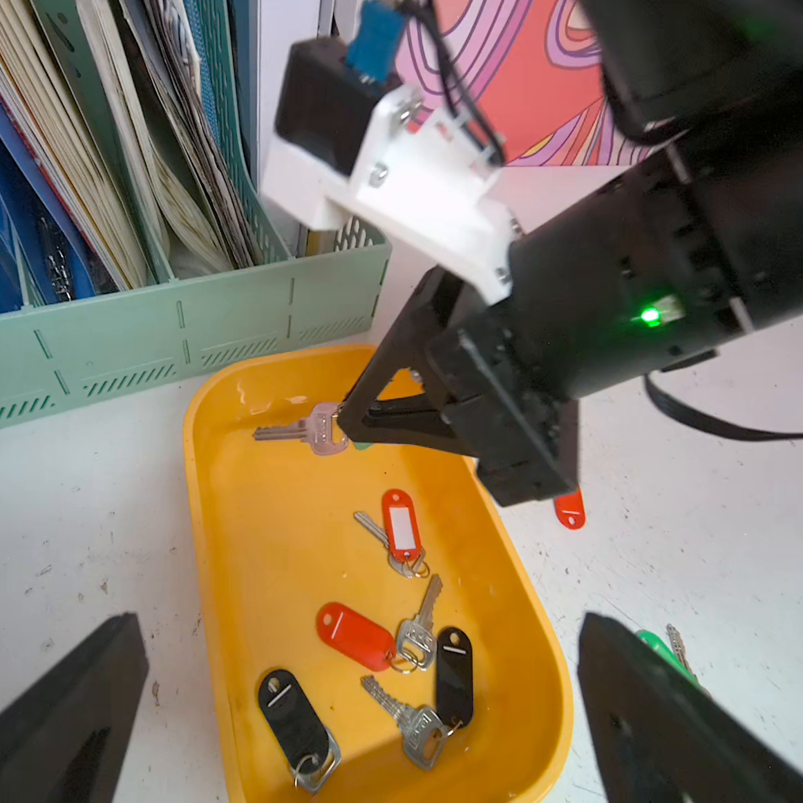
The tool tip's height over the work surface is 198 millimetres.
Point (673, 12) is 283 millimetres above the work surface.
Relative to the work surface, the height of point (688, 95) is 271 millimetres.
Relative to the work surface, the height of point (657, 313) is 230 millimetres.
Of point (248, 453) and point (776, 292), point (776, 292) is higher.
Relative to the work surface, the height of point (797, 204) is 262 millimetres.
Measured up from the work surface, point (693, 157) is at 259 millimetres.
